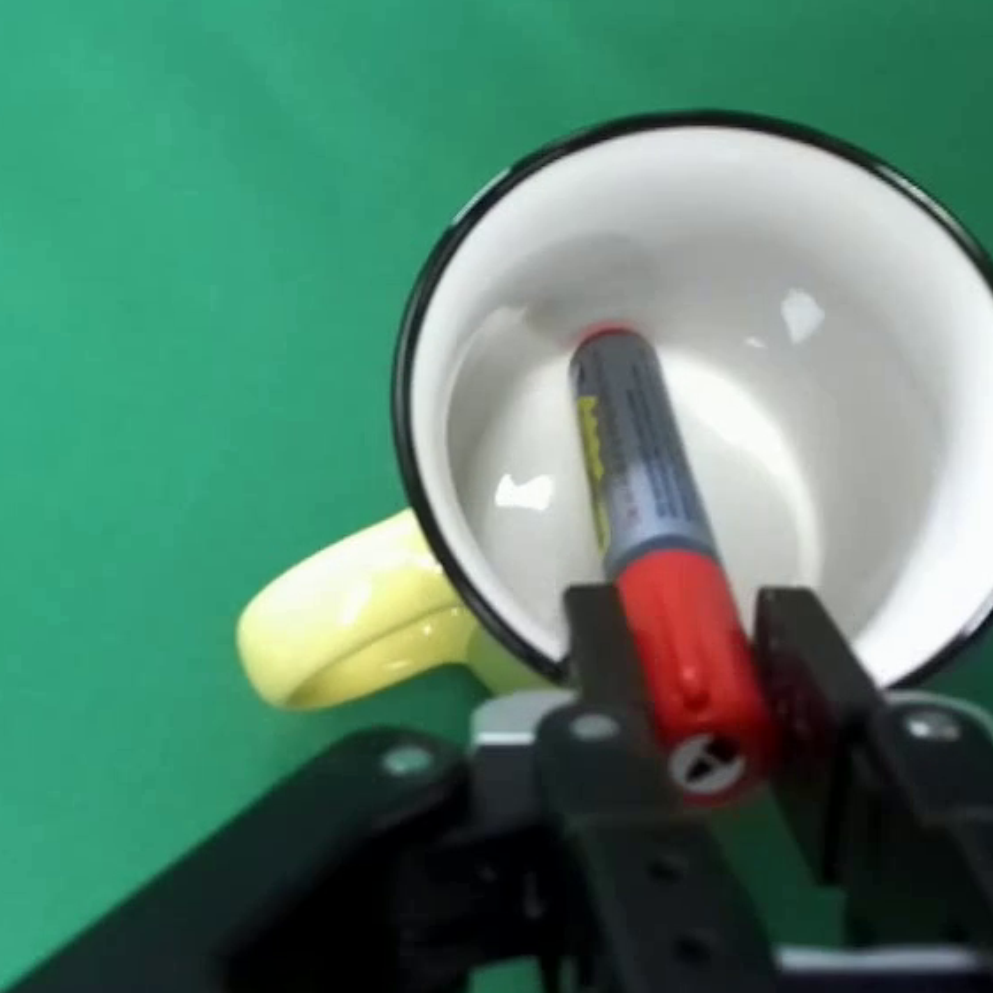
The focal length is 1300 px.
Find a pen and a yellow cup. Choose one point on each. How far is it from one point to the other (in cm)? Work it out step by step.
Pen: pixel (639, 457), depth ≈ 18.2 cm
Yellow cup: pixel (891, 305), depth ≈ 18.8 cm
Offset across the image ≈ 4.3 cm
Depth offset = 18.8 − 18.2 = 0.6 cm
Total distance = √(offset across the image² + depth offset²) = √(4.3² + 0.6²) = 4.3 cm
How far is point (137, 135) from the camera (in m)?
0.284
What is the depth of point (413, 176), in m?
0.285
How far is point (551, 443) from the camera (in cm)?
20.8
